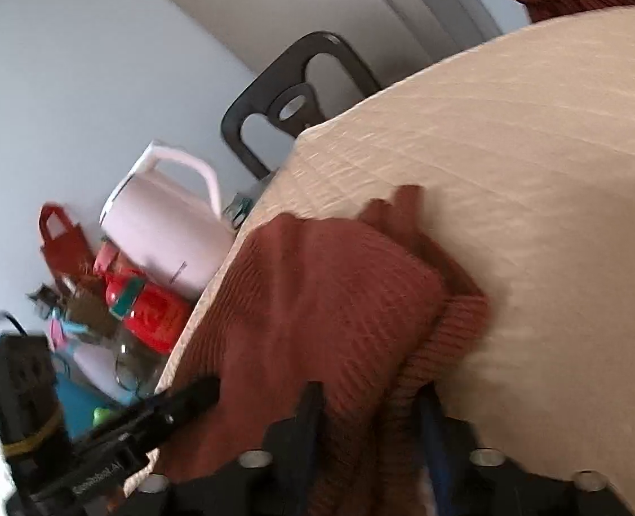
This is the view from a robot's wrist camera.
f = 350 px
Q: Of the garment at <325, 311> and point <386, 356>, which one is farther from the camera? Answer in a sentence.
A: The garment at <325, 311> lies farther out.
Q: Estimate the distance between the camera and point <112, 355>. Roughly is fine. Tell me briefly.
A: Approximately 500 millimeters.
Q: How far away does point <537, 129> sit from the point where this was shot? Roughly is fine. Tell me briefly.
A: Around 175 millimeters.
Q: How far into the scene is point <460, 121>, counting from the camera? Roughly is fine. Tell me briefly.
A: Looks like 251 millimeters.
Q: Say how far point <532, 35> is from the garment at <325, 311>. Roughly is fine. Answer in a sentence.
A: It comes to 393 millimeters.
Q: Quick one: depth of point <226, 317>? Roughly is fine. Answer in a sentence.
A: That's 211 millimeters.
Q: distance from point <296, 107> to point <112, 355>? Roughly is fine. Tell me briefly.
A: Somewhere around 646 millimeters.
